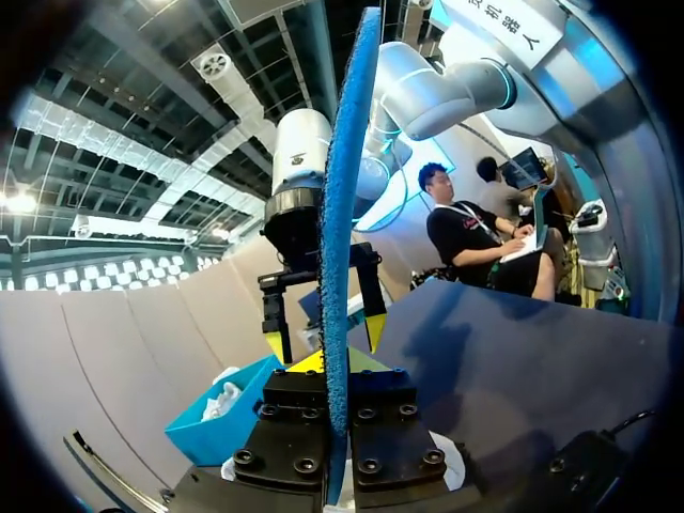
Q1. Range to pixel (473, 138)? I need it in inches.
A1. I'd say 72.0 inches.

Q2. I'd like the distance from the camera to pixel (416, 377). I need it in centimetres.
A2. That's 39.0 centimetres.

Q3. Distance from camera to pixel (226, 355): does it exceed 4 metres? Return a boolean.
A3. False

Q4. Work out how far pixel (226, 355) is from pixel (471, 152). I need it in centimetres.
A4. That's roughly 339.1 centimetres.

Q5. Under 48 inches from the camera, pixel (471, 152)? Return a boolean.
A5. False

